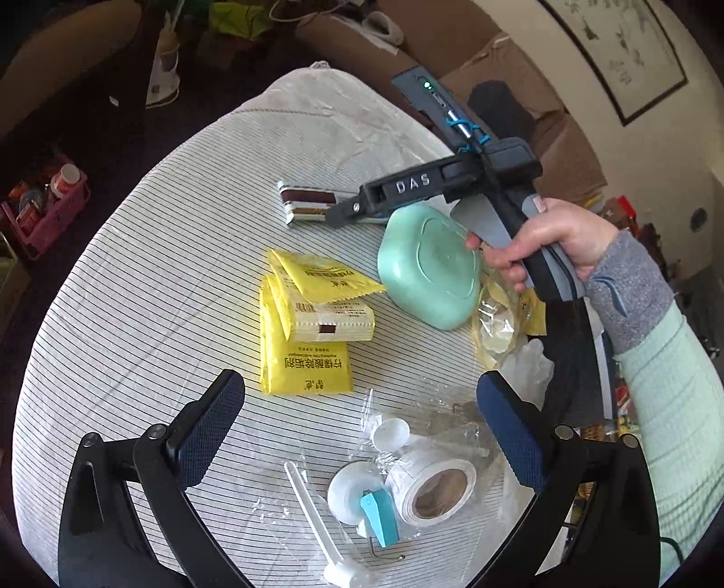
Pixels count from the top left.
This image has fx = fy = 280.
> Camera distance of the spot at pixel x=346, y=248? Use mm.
248
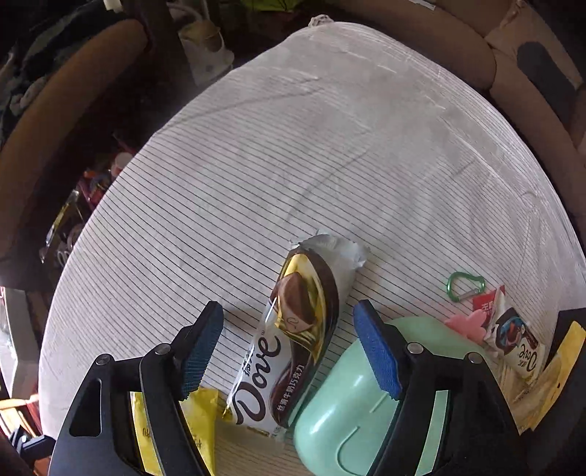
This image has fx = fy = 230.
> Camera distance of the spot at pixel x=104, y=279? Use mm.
122
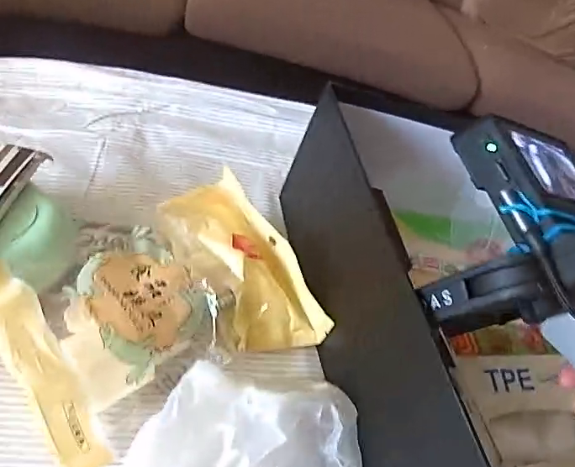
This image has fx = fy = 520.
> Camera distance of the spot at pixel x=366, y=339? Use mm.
281
